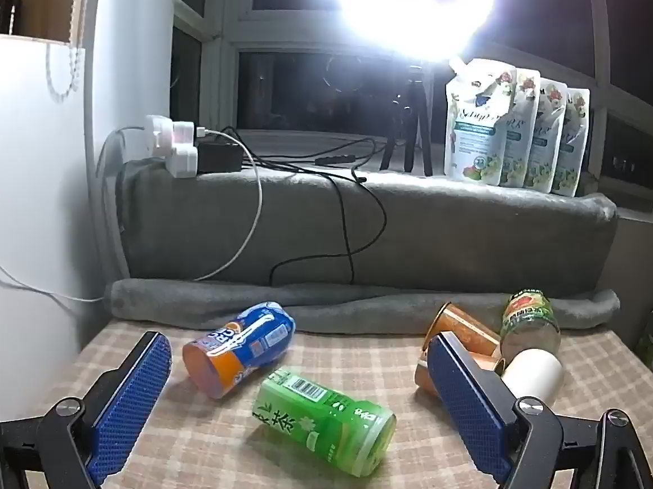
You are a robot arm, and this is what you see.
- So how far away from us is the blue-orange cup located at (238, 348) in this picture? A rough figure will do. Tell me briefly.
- In this image, the depth of the blue-orange cup located at (238, 348) is roughly 0.33 m.
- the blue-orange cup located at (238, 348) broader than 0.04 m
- Yes
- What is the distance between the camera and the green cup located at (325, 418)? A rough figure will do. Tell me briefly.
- Looking through the camera, the green cup located at (325, 418) is about 0.25 m away.
